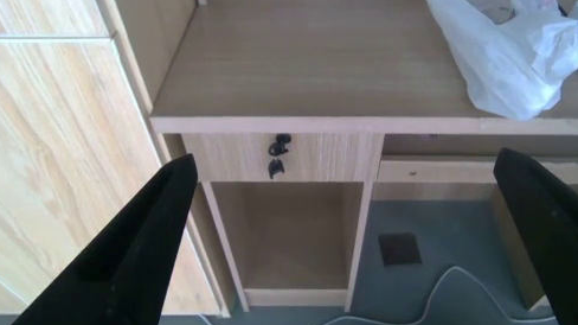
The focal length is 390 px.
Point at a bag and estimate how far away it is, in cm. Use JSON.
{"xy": [519, 48], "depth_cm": 44.2}
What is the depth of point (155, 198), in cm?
10.5
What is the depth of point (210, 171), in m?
0.572
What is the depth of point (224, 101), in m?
0.505
